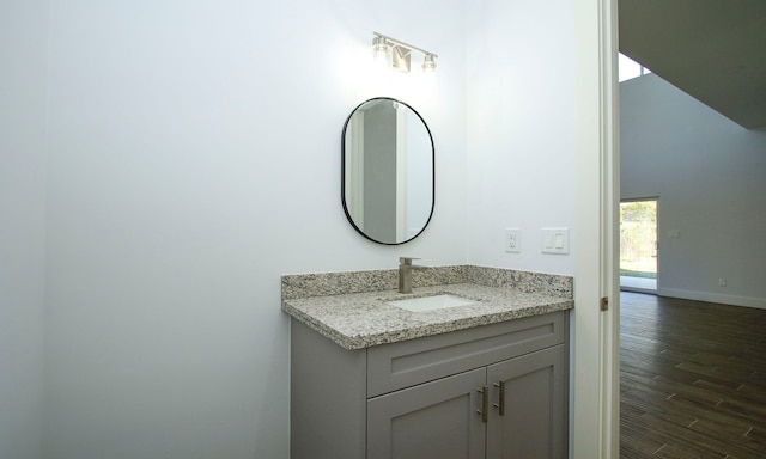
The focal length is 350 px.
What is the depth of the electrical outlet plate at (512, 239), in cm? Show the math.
Edge pixels: (513, 228), (513, 252)
True size ≈ 12.1 cm
Size in the image = 252 - 228 = 24 px
Depth = focal length * true size / size in the image = 350 * 12.1 / 24 = 176.5 cm
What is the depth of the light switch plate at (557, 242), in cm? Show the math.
Edge pixels: (542, 241), (569, 241)
True size ≈ 11.9 cm
Size in the image = 569 - 542 = 27 px
Depth = focal length * true size / size in the image = 350 * 11.9 / 27 = 154.3 cm
